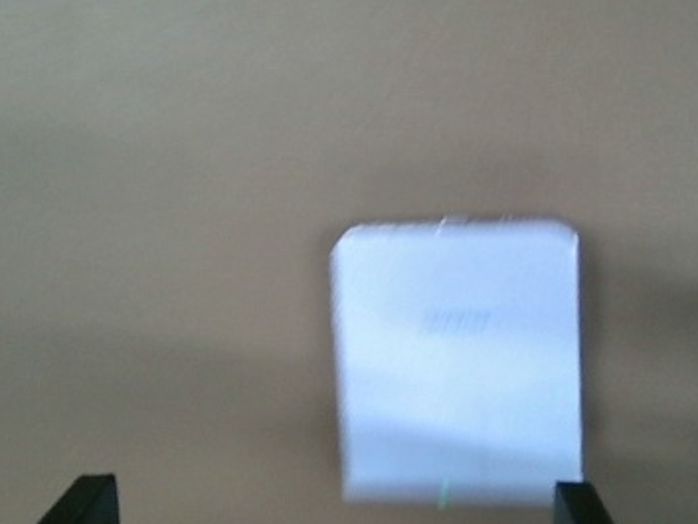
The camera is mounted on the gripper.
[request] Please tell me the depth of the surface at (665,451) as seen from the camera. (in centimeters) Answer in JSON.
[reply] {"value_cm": 24.1}
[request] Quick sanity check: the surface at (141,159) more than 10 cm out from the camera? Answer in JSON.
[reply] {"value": true}
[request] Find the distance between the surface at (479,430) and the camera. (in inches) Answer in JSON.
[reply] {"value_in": 9.5}
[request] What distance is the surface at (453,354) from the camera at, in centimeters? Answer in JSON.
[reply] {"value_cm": 23.9}
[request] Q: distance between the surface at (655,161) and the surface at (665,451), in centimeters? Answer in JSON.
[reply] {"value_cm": 9.3}
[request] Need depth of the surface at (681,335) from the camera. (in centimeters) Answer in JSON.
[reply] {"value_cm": 23.5}
